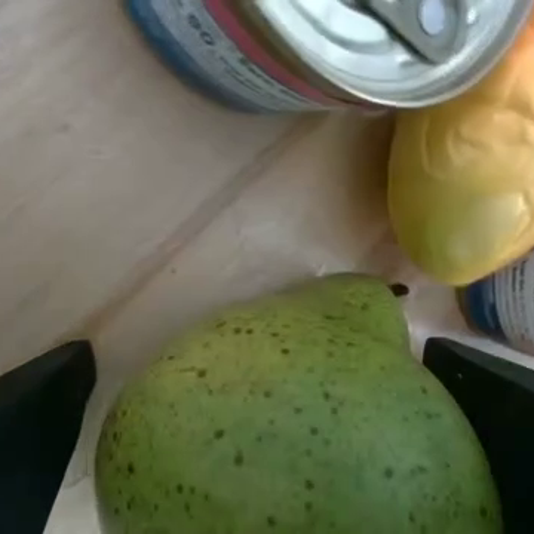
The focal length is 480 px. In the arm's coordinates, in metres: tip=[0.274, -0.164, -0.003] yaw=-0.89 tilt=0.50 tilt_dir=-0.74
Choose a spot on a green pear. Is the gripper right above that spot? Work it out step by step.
Green pear: at (288, 408)
Spot straight below the gripper: (254, 356)
Error right in the picture ≈ -0.017 m (measured in the arm's xy plane; from this camera angle, the point appears right of the landing spot)
Error up in the picture ≈ 0.011 m (measured in the arm's xy plane; from this camera angle, the point appears below the landing spot)
Picture right, in the arm's axes = (cos(yaw), sin(yaw)) = (cos(-0.89), sin(-0.89)) = (0.629, -0.777)
Picture up, in the arm's axes = (-sin(yaw), cos(yaw)) = (0.777, 0.629)
Move = error right · picture right + error up · picture up = -0.017 · (0.629, -0.777) + 0.011 · (0.777, 0.629) = (-0.002, 0.020) m
Goal = tip + move = (0.274, -0.164) + (-0.002, 0.020) = (0.272, -0.144) m
Length of the move = √((-0.002)² + 0.020²) = 0.02010 m
Lined up (within 0.02 m)? 0.02010 ≥ 0.02, so no
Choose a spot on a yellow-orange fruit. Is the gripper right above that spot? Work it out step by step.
Yellow-orange fruit: at (525, 149)
Spot straight below the gripper: (254, 356)
Error right in the picture ≈ 0.055 m
Error up in the picture ≈ 0.046 m
Picture right, in the arm's axes = (cos(yaw), sin(yaw)) = (cos(-0.89), sin(-0.89)) = (0.629, -0.777)
Picture up, in the arm's axes = (-sin(yaw), cos(yaw)) = (0.777, 0.629)
Move = error right · picture right + error up · picture up = 0.055 · (0.629, -0.777) + 0.046 · (0.777, 0.629) = (0.070, -0.014) m
Goal = tip + move = (0.274, -0.164) + (0.070, -0.014) = (0.344, -0.178) m
Length of the move = √(0.070² + (-0.014)²) = 0.071 m
Lined up (within 0.02 m)? 0.071 ≥ 0.02, so no
